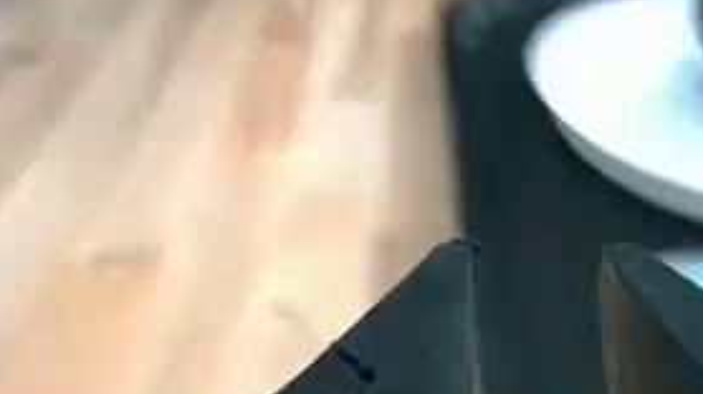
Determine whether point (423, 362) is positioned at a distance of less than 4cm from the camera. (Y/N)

N.

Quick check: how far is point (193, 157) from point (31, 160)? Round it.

About 8cm.

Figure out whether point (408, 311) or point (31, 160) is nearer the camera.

Point (408, 311).

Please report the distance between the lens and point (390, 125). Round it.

About 45cm.

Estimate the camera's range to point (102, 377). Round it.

About 31cm.

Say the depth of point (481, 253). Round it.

About 34cm.

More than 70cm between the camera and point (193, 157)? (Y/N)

N.

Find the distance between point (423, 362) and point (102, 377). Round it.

About 26cm.

